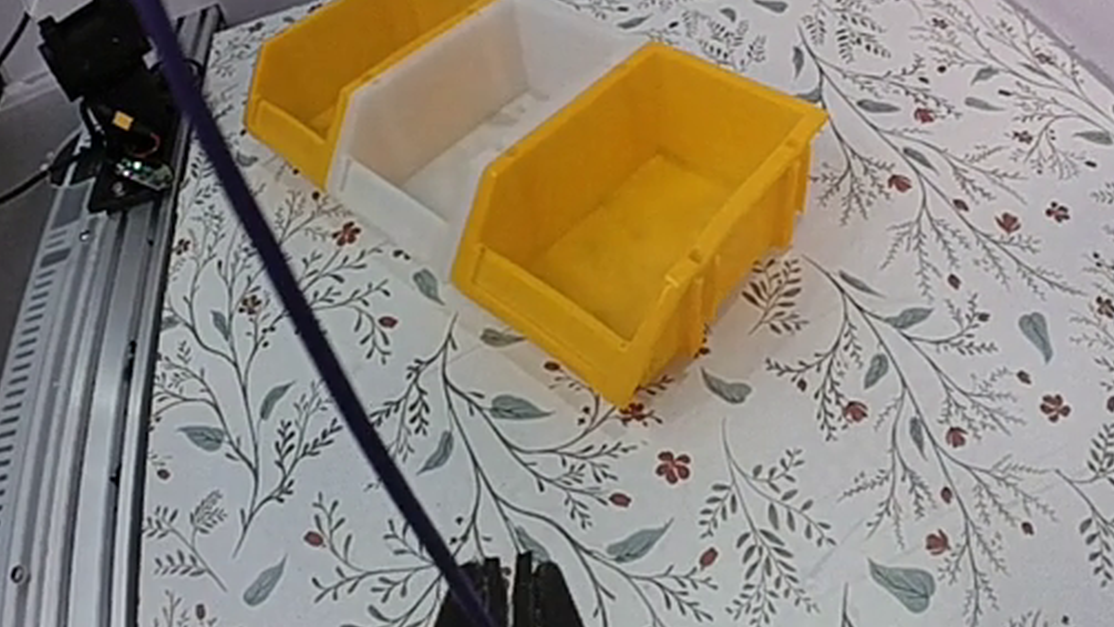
- Does the yellow bin at (x=616, y=227) have a width below 200 millimetres? Reply YES or NO.
- YES.
- hey, in this photo is the white bin at (x=430, y=122) on the left or right side of the yellow bin at (x=616, y=227)?
- Left.
- in the picture, is the yellow bin at (x=616, y=227) down or up relative to the white bin at (x=430, y=122)?
- Down.
